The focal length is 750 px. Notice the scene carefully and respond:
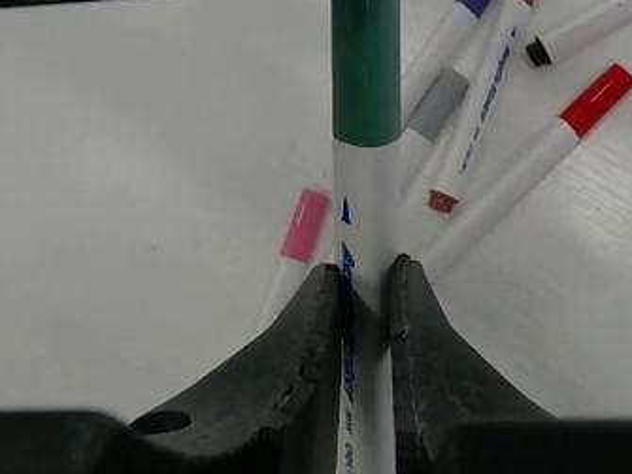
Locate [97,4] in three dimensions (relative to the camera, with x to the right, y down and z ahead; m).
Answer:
(-0.114, -0.121, 0.394)

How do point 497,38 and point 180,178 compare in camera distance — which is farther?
point 180,178

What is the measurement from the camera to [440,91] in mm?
301

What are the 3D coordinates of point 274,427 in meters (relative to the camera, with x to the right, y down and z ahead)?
(-0.004, 0.018, 0.072)

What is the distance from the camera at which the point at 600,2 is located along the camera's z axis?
0.913 ft

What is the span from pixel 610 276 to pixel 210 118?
0.633ft

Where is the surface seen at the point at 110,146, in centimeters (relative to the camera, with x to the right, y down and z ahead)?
(-10.0, -4.5, 37.6)

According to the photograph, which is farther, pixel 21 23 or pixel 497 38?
pixel 21 23

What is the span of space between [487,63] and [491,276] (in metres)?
0.085

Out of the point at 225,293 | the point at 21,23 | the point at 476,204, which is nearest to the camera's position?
the point at 476,204

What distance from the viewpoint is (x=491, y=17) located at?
302 millimetres

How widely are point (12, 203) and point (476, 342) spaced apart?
0.821 feet

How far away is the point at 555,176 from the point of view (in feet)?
0.923

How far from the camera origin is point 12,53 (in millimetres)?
414

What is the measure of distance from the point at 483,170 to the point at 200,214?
0.132 metres

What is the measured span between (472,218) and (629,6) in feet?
0.339

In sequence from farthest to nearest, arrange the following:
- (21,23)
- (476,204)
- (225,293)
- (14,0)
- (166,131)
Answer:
(21,23) > (166,131) > (225,293) > (476,204) > (14,0)

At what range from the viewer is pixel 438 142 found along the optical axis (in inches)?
11.84

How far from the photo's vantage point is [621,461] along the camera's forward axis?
32mm

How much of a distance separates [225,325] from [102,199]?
94mm

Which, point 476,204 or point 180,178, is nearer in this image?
point 476,204

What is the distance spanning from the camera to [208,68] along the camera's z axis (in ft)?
1.175

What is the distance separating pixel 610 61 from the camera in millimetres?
278
